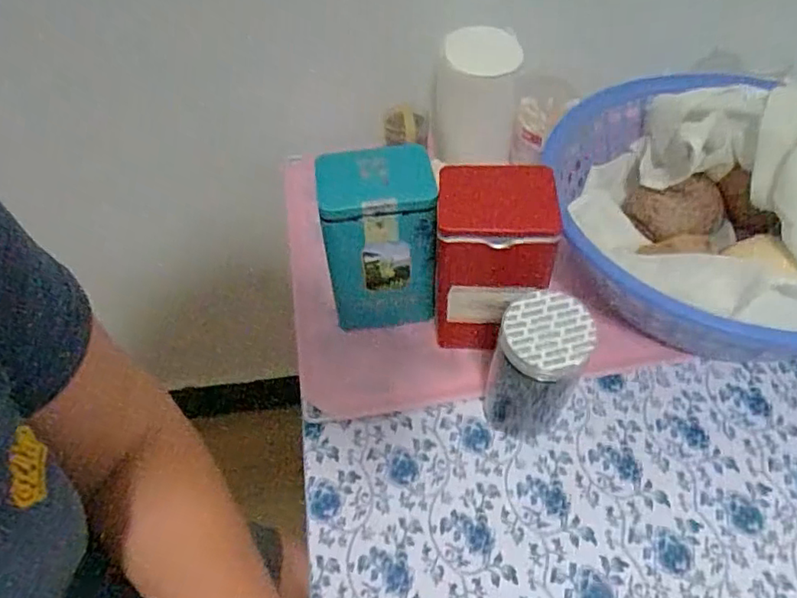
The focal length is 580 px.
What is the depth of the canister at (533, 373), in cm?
40.1
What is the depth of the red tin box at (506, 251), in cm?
45.3
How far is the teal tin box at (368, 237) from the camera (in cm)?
46.7
